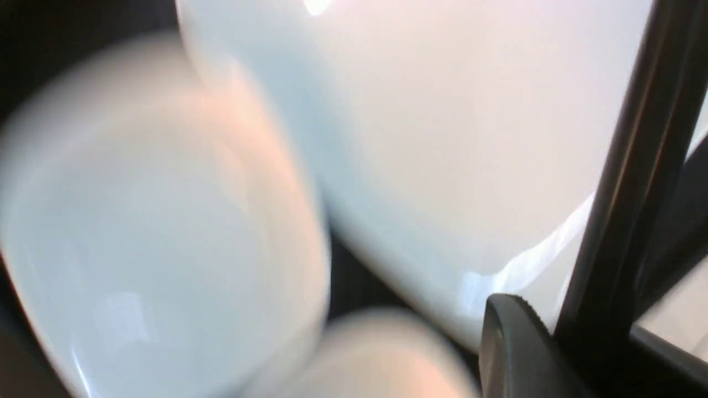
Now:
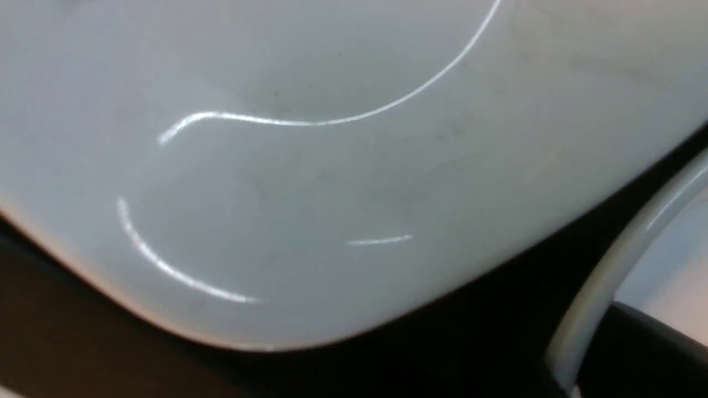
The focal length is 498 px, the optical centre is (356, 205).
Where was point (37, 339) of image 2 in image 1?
out of view
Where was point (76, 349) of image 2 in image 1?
out of view
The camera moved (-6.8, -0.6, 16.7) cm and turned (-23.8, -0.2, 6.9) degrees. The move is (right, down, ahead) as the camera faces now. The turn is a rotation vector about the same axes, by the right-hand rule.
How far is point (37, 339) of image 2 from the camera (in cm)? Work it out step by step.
Same point in image 1: out of view, so can't triangulate
Depth ≈ 8.1 cm
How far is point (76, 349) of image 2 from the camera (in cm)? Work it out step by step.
Same point in image 1: out of view, so can't triangulate
Depth ≈ 8.2 cm
